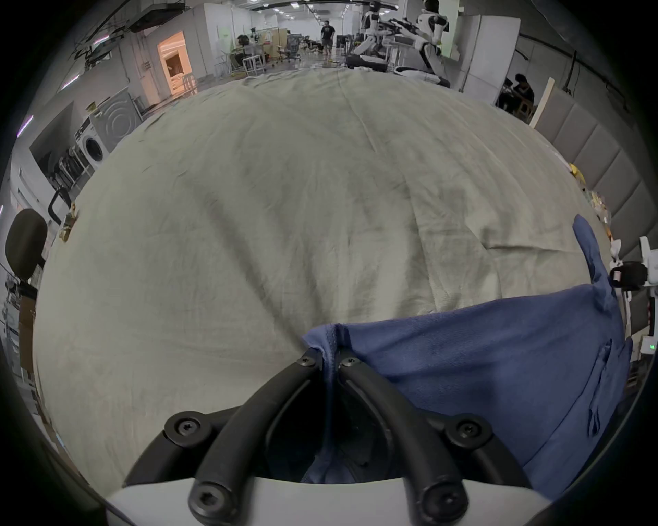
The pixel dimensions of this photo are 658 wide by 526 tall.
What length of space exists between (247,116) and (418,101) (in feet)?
1.050

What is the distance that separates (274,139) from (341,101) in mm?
158

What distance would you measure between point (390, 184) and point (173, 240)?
177 mm

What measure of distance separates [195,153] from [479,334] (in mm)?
326

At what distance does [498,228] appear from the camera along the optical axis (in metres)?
0.127

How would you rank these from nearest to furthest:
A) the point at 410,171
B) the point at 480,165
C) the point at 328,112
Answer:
1. the point at 410,171
2. the point at 480,165
3. the point at 328,112

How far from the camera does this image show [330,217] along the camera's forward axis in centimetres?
12.6

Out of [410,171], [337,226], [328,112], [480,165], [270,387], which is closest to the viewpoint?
[270,387]

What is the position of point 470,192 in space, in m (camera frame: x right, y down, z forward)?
(0.131, -0.066, 0.144)

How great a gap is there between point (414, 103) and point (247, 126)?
297mm

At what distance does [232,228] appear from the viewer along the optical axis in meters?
0.125

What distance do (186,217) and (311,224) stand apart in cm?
10.6

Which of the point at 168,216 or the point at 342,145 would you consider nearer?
the point at 168,216

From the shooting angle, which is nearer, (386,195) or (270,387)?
(270,387)

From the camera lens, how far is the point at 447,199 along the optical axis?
0.137 m

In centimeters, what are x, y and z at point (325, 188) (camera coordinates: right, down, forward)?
(-0.3, -5.6, 13.7)

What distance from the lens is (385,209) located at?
0.129 meters

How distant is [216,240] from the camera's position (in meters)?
0.123

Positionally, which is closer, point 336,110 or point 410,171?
point 410,171

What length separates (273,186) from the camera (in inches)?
5.47

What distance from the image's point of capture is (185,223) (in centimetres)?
12.6

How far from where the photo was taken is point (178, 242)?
12.1cm

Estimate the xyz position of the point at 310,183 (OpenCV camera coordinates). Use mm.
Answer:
(-14, -61, 140)
